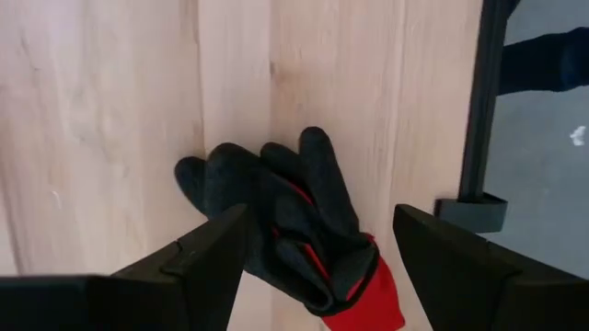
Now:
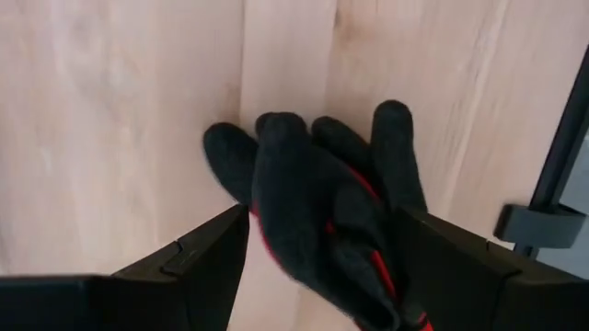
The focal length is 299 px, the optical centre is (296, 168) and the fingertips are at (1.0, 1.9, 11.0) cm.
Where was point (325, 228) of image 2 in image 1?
[271, 231]
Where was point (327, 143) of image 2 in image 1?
[269, 164]
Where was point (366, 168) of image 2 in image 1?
[300, 181]
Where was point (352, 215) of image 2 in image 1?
[287, 219]
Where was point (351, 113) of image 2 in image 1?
[292, 137]
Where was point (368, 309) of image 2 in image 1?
[310, 293]
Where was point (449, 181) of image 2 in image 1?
[384, 184]
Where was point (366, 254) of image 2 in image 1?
[301, 248]
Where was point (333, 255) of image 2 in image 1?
[276, 251]
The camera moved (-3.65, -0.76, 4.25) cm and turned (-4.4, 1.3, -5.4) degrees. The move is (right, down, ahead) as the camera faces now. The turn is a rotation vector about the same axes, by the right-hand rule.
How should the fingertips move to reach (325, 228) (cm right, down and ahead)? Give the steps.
Same point in image 1: (271, 231)
Lens distortion: small
With the camera's turn undone = (271, 231) rotated by (4.4, -1.3, 5.4) degrees = (260, 205)
Shift in x = 260 − 325 = -65 px
Pixels from centre = 260 − 296 = -36 px
Depth = (focal length × move right − pixels from centre × move ahead) / shift = (299 × (-3.65) − (-36) × 4.25) / (-65) = (-1091.35 − (-153)) / (-65) = -938.35 / (-65) = 14.4 cm
Right of the camera = (x − centre x) × depth / focal length = (325 − 296) × 14.4 / 299 = 1.4 cm
Down from the camera = (y − centre y) × depth / focal length = (228 − 168) × 14.4 / 299 = 2.9 cm
From the fingertips = (right, down, depth) − fingertips = (1.4, 2.9, 14.4) − (1.0, 1.9, 11.0) = (0.4, 1.0, 3.4) cm
Would closing now pinch that exact spot? no
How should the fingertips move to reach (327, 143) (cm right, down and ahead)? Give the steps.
Same point in image 1: (269, 164)
Lens distortion: small
With the camera's turn undone = (269, 164) rotated by (4.4, -1.3, 5.4) degrees = (264, 138)
Shift in x = 264 − 327 = -63 px
Pixels from centre = 264 − 296 = -32 px
Depth = (focal length × move right − pixels from centre × move ahead) / shift = (299 × (-3.65) − (-32) × 4.25) / (-63) = (-1091.35 − (-136)) / (-63) = -955.35 / (-63) = 15.2 cm
Right of the camera = (x − centre x) × depth / focal length = (327 − 296) × 15.2 / 299 = 1.6 cm
Down from the camera = (y − centre y) × depth / focal length = (143 − 168) × 15.2 / 299 = -1.3 cm
From the fingertips = (right, down, depth) − fingertips = (1.6, -1.3, 15.2) − (1.0, 1.9, 11.0) = (0.6, -3.2, 4.2) cm
Would closing now pinch that exact spot? no
